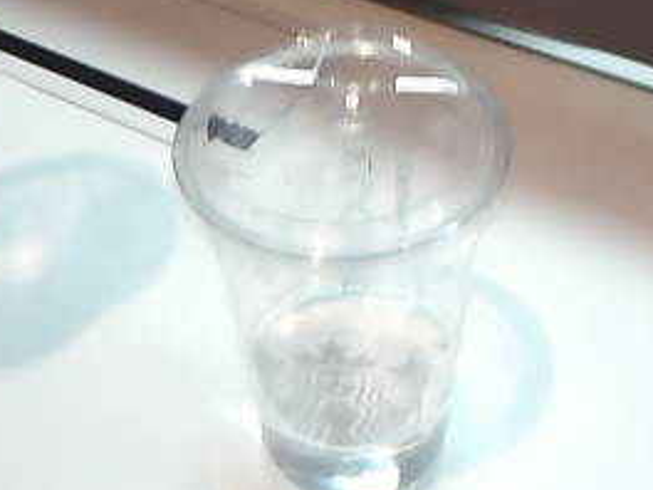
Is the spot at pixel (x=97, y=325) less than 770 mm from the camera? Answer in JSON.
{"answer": true}
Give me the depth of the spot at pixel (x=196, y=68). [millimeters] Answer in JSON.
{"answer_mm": 584}
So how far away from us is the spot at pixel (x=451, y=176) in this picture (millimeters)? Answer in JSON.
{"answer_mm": 303}
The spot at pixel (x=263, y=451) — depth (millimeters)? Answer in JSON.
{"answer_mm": 416}
